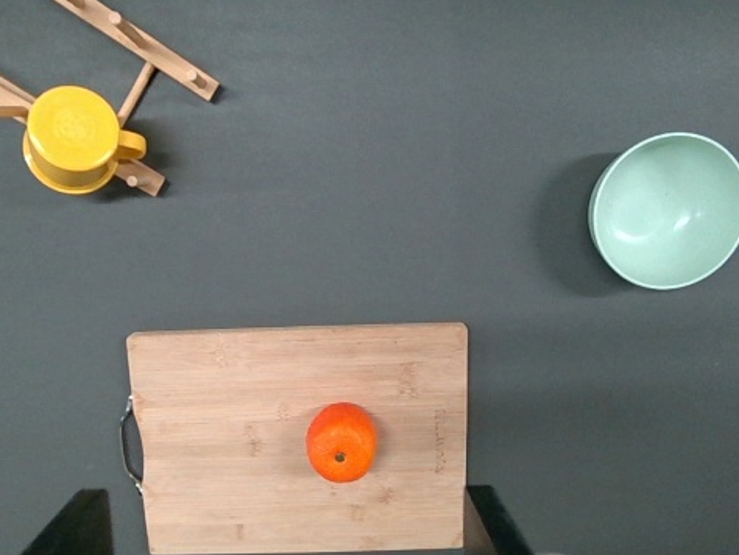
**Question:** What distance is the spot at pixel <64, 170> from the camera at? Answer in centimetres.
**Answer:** 45.3

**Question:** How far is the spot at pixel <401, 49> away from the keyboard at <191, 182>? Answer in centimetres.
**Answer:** Not in the image

